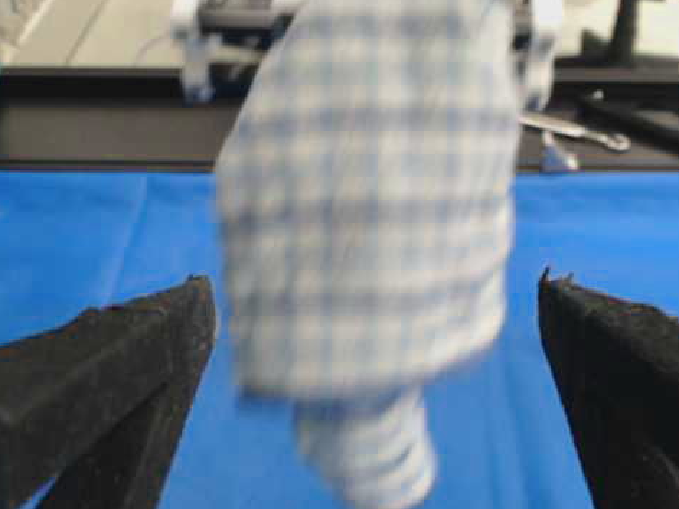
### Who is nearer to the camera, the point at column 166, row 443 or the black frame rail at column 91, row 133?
The point at column 166, row 443.

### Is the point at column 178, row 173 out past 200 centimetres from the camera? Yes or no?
No.

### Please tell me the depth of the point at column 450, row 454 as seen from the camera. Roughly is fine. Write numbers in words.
Fifty-four centimetres.

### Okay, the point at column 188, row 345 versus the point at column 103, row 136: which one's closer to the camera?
The point at column 188, row 345.

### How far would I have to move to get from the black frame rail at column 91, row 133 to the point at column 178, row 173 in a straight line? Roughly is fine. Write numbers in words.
Twelve centimetres.

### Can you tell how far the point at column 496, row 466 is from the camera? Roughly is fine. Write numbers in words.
Fifty-four centimetres.

